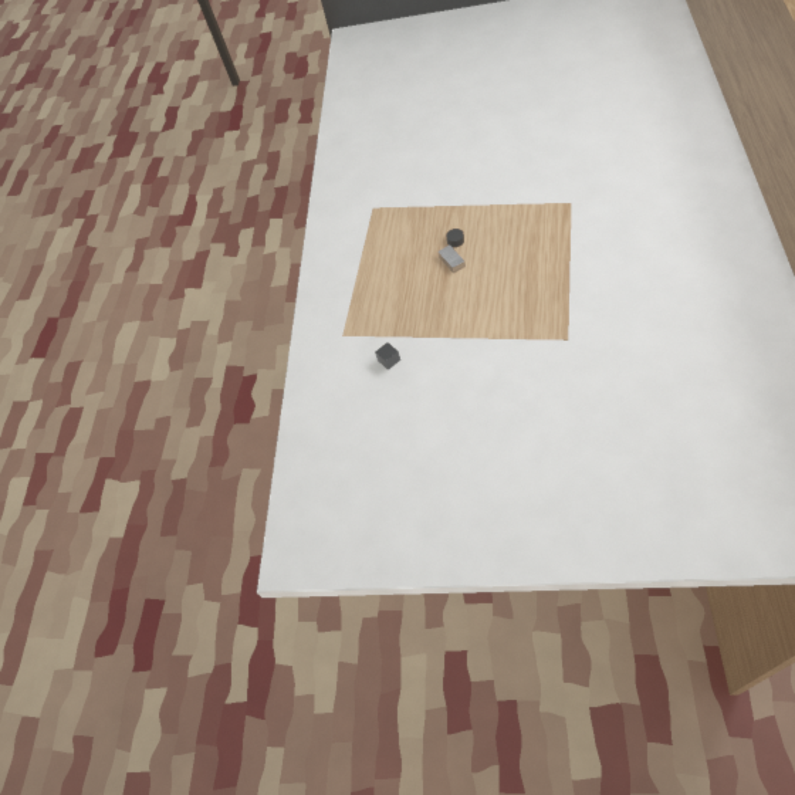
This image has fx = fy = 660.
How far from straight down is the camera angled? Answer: 34°.
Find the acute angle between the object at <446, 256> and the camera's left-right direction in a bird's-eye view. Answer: 60°.
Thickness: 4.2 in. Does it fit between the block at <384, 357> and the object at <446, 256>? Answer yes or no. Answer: Yes.
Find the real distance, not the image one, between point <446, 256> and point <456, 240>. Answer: 1.6 in.
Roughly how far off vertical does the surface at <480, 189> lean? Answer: 90°.
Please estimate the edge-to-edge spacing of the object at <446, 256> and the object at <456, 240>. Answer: 0.4 in.
